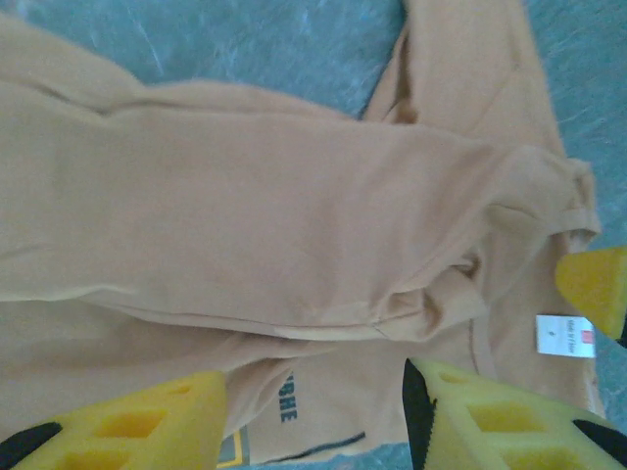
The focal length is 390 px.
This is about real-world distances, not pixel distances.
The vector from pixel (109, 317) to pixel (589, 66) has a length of thirty-five centimetres.
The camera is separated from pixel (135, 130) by seventeen centimetres.
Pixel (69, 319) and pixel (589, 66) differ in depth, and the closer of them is pixel (69, 319).
